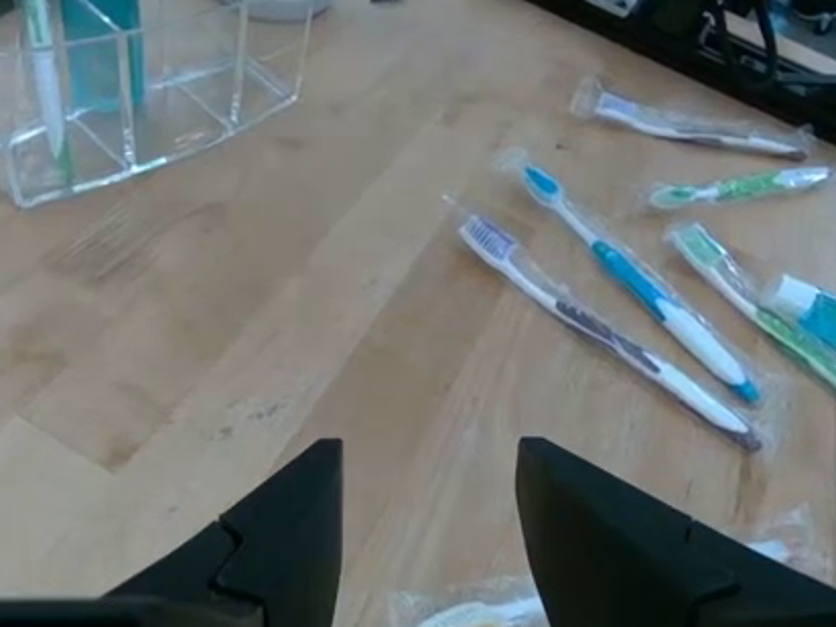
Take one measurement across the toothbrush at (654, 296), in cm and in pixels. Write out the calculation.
Actual size: about 20.5 cm
Opposite edges: (507, 152), (757, 398)
Size in pixels = sqrt((757 - 507)^2 + (398 - 152)^2) = 351 px
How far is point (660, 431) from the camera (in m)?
0.311
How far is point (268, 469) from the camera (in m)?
0.257
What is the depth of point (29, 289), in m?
0.284
